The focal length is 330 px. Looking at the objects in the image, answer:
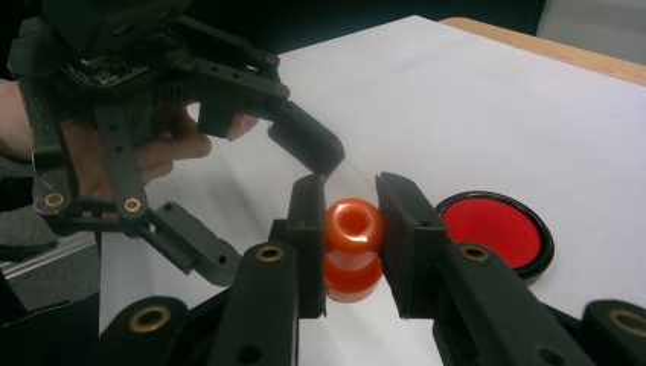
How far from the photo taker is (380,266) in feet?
0.322

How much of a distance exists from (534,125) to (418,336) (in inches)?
8.95

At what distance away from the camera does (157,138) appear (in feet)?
0.610

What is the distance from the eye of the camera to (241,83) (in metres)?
0.153

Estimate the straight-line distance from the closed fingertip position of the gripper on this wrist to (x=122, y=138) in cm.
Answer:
8.7

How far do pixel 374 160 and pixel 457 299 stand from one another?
0.225 m

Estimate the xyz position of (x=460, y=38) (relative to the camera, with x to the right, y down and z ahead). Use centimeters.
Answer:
(19.4, -20.1, 45.7)

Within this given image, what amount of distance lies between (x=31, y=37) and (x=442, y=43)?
0.450 meters

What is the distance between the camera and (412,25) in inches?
20.22

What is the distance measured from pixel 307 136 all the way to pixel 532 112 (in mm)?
256

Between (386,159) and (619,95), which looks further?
(619,95)

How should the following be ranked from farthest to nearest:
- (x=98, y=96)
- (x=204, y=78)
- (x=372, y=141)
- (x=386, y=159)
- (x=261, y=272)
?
1. (x=372, y=141)
2. (x=386, y=159)
3. (x=204, y=78)
4. (x=98, y=96)
5. (x=261, y=272)

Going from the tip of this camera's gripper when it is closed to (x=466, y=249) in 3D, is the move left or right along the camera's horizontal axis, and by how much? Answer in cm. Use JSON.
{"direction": "right", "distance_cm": 2.3}

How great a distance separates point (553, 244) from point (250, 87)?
187 millimetres

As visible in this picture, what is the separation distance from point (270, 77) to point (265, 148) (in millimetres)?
145

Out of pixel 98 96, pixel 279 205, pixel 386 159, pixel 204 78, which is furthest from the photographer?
pixel 386 159

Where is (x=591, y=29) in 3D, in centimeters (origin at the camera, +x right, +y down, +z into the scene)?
(109.3, -62.2, 132.7)

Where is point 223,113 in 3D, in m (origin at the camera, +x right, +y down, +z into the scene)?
(-0.051, -0.036, 0.171)

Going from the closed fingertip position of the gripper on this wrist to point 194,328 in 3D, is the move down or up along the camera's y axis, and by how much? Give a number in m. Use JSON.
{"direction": "down", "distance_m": 0.019}

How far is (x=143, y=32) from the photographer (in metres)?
0.129

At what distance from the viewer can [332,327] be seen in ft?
0.589

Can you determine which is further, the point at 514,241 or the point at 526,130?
the point at 526,130

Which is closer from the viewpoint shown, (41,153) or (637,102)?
(41,153)

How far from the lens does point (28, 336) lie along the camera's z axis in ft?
0.912

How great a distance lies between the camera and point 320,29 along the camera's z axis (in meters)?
0.607

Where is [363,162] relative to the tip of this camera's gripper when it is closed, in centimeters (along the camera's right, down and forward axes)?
(2.7, -2.6, 17.0)

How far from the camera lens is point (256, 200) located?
261 mm
